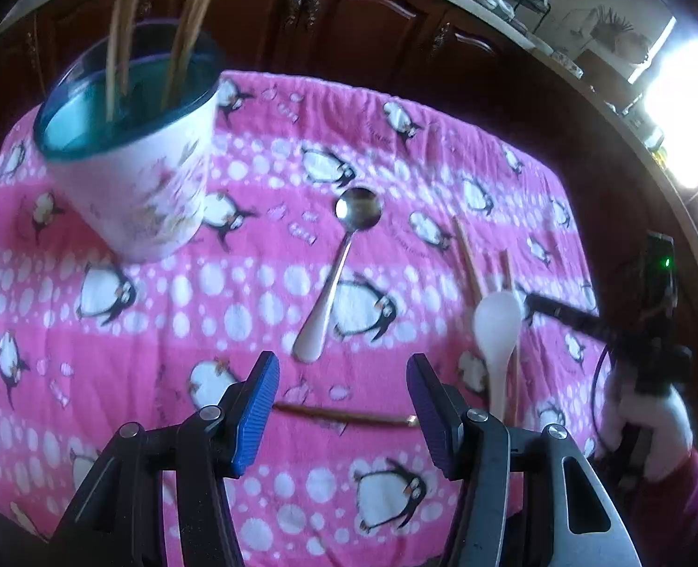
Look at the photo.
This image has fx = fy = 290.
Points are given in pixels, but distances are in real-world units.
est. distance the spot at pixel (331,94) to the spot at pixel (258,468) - 33.2 centimetres
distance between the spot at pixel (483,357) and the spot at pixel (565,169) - 84.3 centimetres
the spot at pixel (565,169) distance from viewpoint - 66.9 centimetres
